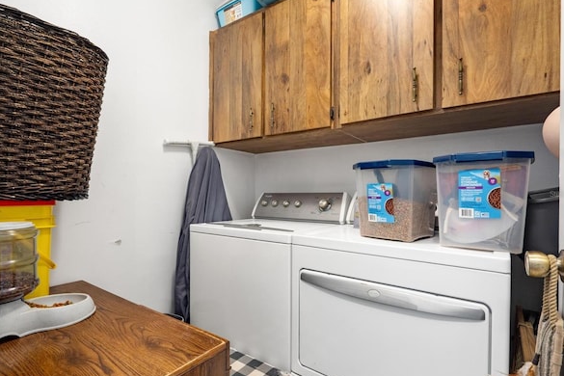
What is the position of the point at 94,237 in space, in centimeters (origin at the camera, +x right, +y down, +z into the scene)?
(-87, 23, 130)

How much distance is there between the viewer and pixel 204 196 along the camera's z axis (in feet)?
5.47

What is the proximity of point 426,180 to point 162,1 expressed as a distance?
1.66 m

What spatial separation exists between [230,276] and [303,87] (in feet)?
3.30

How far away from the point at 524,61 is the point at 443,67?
237 millimetres

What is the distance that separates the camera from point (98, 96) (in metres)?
0.78

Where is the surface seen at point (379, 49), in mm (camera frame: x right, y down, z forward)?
(417, -593, 1242)

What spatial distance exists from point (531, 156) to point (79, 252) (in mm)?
1704

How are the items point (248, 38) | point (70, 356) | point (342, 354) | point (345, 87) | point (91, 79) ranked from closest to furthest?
point (70, 356) → point (91, 79) → point (342, 354) → point (345, 87) → point (248, 38)

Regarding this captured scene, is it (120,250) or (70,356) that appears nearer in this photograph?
(70,356)

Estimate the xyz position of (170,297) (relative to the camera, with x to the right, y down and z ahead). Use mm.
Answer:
(-646, 632, 1609)

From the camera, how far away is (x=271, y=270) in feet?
3.87

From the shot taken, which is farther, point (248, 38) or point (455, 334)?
point (248, 38)

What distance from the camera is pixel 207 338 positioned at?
2.21 feet

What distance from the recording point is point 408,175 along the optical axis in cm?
104

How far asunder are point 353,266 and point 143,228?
43.8 inches

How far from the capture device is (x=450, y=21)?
1.09 meters

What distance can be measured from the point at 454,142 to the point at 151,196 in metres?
1.60

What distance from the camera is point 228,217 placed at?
5.79 ft

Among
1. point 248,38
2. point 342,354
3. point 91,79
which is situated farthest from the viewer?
point 248,38

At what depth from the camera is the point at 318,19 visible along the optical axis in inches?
56.3

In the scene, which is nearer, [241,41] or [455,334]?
[455,334]

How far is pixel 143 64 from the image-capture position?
4.91 feet
